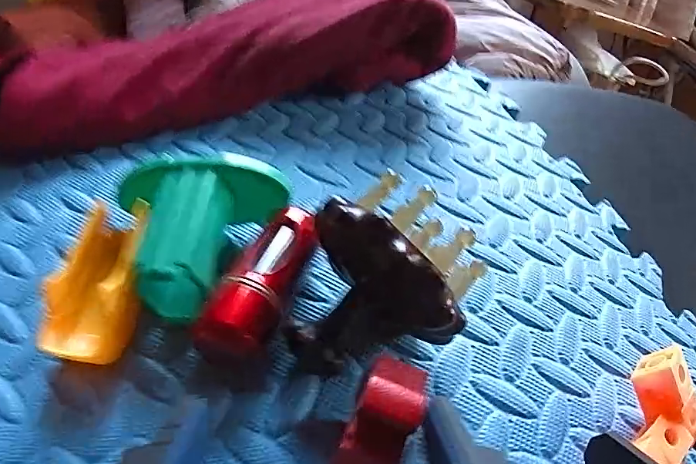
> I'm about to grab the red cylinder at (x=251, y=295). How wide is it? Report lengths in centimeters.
2.3 centimeters
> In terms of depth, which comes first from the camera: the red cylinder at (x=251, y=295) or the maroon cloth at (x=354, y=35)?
The red cylinder
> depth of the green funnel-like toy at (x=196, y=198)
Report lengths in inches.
6.6 inches
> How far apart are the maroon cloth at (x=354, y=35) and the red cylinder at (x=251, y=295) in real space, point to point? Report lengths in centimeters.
19.0 centimeters
